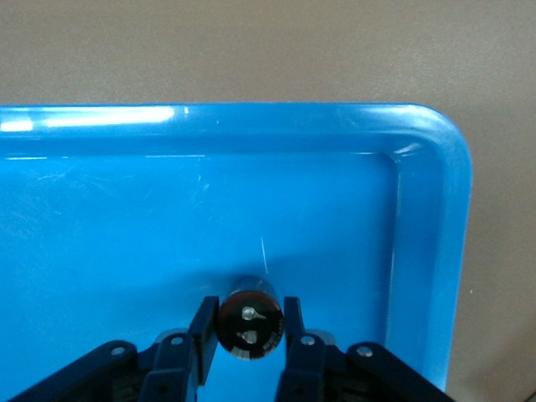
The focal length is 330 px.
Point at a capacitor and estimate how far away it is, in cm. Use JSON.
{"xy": [249, 325], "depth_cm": 14.1}
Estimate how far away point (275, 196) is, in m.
0.182
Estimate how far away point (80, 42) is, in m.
0.160
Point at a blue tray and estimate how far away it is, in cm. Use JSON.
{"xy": [428, 251], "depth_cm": 17.3}
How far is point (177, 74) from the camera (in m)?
0.167
